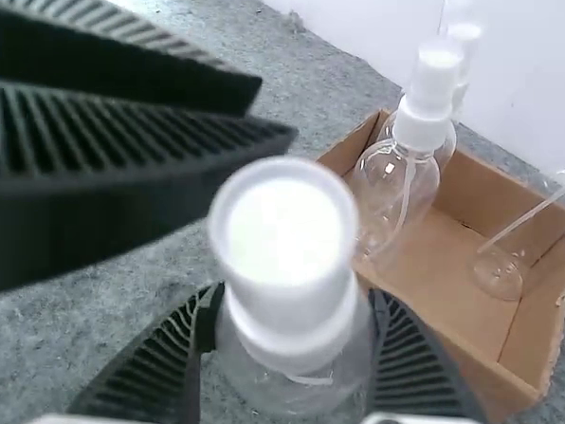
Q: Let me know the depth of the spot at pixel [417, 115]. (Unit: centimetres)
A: 20.0cm.
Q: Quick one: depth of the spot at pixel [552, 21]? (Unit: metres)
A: 0.409m.
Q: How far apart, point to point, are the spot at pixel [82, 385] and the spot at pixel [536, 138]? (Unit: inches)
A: 18.8in.
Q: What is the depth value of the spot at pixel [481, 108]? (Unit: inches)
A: 19.5in.
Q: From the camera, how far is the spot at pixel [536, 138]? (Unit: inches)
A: 18.2in.
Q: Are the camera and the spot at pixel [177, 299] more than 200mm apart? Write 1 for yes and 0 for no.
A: 1
